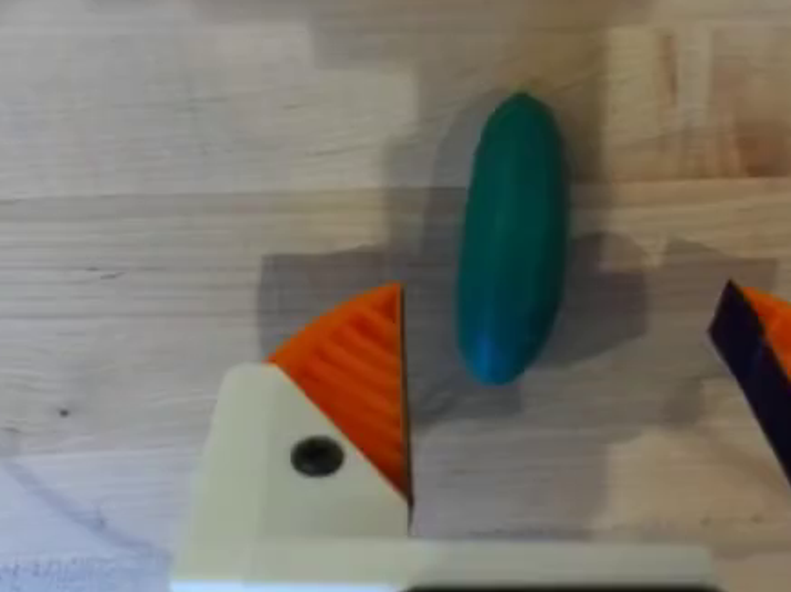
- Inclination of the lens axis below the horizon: 71°
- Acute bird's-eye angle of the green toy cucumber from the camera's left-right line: 86°
